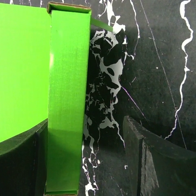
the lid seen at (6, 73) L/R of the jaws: Left.
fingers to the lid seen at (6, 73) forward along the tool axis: 1.4 in.
